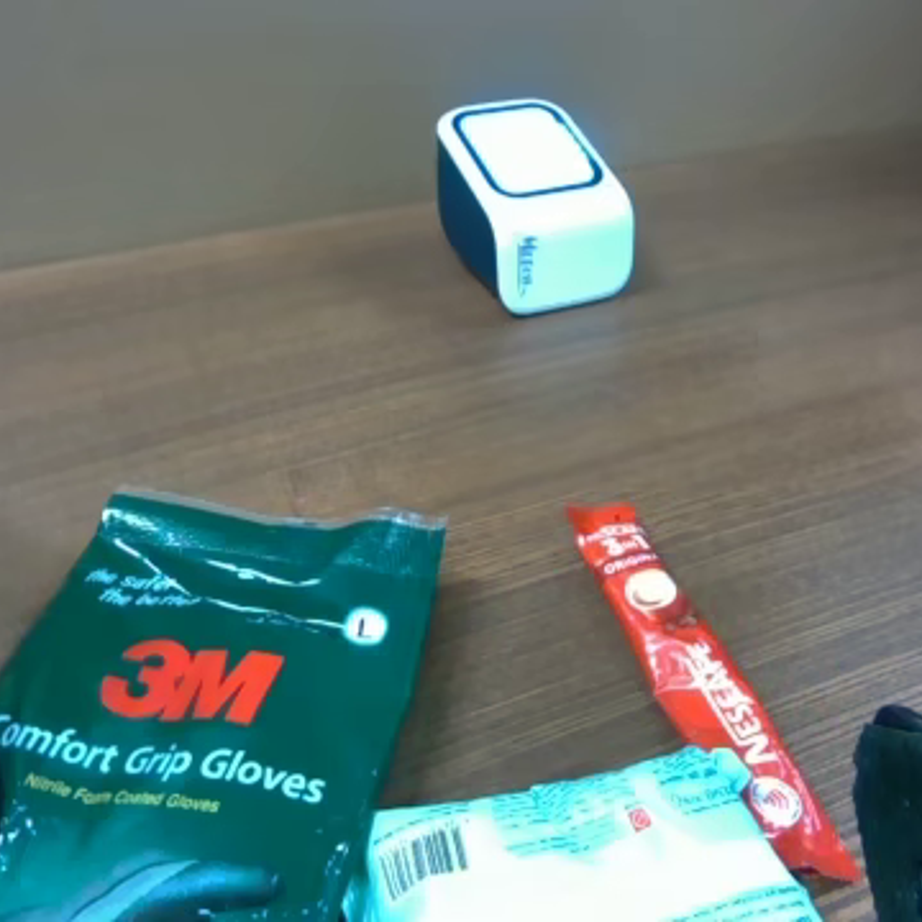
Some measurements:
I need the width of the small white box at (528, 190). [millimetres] 112mm
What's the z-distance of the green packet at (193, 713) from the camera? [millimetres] 253mm
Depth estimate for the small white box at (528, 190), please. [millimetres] 467mm
